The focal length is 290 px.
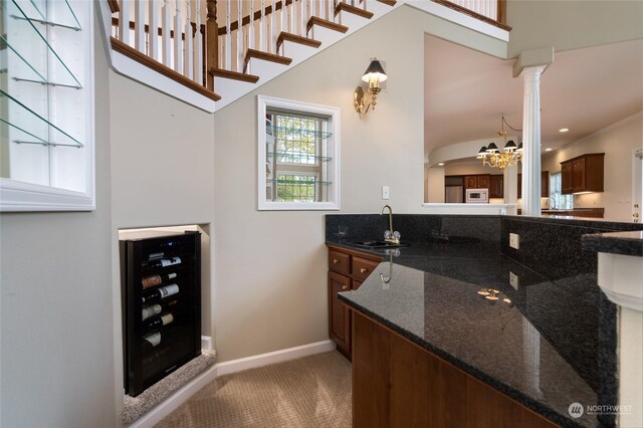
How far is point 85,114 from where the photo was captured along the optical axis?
111 centimetres

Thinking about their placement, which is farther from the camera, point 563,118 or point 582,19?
point 563,118

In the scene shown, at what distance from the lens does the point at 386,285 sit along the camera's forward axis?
3.74ft

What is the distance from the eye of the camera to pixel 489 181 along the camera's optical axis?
31.1 ft

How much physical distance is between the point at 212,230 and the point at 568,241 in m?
1.95

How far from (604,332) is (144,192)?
1.80 meters

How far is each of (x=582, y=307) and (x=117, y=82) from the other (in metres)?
2.06

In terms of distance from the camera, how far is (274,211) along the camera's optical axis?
2.29 metres

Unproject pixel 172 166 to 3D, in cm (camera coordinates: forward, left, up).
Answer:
(173, 89, 29)

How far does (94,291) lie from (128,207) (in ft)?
1.46

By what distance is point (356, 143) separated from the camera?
2570mm

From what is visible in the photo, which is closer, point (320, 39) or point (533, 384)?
point (533, 384)

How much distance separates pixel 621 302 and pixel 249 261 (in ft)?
6.74

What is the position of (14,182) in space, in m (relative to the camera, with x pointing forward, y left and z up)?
(0.71, 0.75, 0.08)

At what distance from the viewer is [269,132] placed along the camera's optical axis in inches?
93.2

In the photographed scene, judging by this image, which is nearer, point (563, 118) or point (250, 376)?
point (250, 376)

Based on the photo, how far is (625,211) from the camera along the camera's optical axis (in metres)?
5.59

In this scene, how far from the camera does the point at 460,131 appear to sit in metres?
6.40

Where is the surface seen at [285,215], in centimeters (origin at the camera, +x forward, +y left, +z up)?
(232, 29, -1)

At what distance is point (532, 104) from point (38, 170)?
4042 mm

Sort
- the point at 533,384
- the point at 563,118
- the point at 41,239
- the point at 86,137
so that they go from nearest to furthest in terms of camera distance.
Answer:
the point at 533,384, the point at 41,239, the point at 86,137, the point at 563,118

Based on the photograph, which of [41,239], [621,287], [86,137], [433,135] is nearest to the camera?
[621,287]

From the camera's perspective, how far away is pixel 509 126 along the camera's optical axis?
5918 mm
